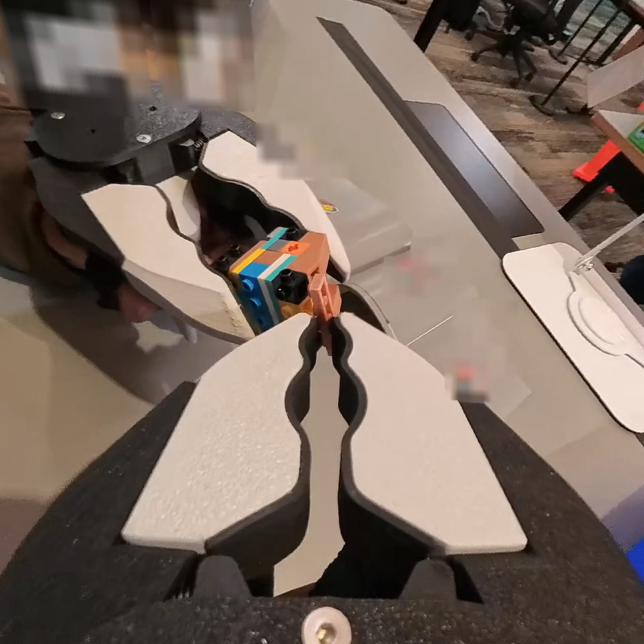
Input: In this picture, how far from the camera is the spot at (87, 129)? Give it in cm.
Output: From the viewpoint of this photo, the spot at (87, 129) is 18.7 cm away.
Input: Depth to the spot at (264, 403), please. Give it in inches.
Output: Relative to the camera, the spot at (264, 403) sits at a depth of 3.5 in.
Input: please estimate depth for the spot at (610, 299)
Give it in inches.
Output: In camera coordinates, the spot at (610, 299) has a depth of 20.2 in.
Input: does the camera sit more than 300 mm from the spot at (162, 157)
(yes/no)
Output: No
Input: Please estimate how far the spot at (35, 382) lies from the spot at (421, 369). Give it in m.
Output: Going straight from the spot at (35, 382) to the spot at (421, 369) covers 0.226 m.
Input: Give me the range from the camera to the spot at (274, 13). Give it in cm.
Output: Along the camera's viewing axis, the spot at (274, 13) is 59.9 cm out.
